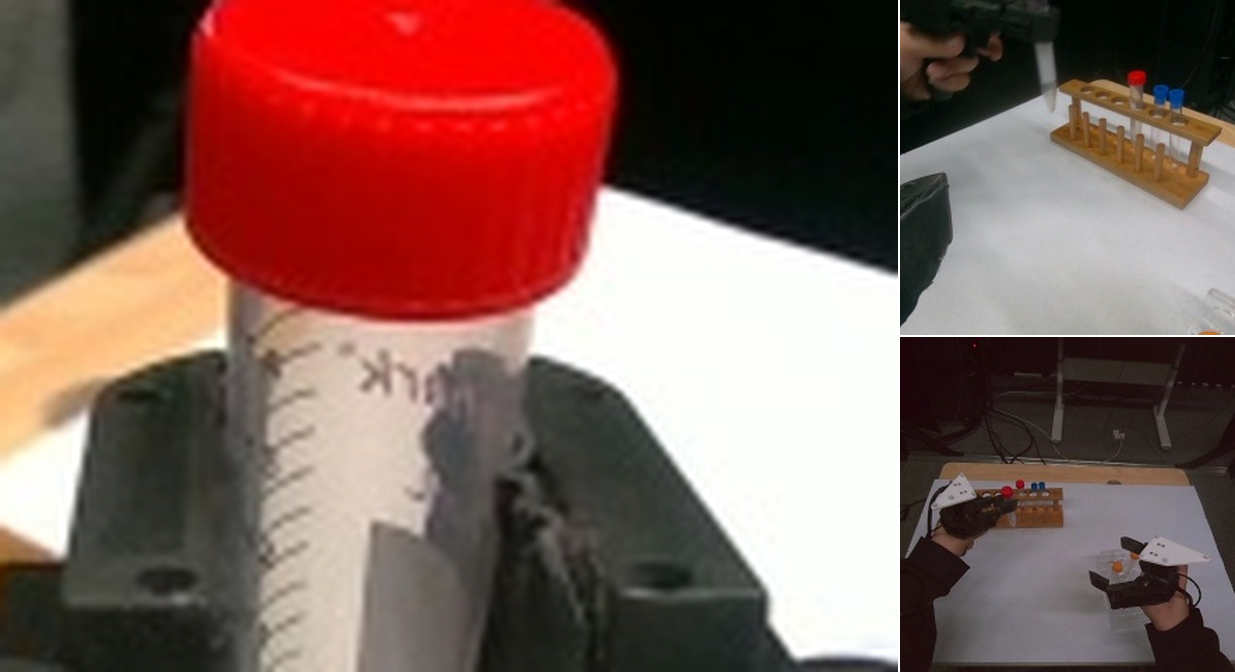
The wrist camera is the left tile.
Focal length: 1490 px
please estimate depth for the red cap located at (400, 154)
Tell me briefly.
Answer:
The red cap located at (400, 154) is at a depth of 2.7 in.
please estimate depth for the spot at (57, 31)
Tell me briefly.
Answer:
The spot at (57, 31) is at a depth of 102.1 in.
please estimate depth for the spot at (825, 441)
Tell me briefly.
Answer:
The spot at (825, 441) is at a depth of 20.6 in.
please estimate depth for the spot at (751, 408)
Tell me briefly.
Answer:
The spot at (751, 408) is at a depth of 21.1 in.
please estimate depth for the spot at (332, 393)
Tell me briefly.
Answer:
The spot at (332, 393) is at a depth of 3.0 in.
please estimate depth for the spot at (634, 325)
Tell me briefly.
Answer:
The spot at (634, 325) is at a depth of 22.8 in.
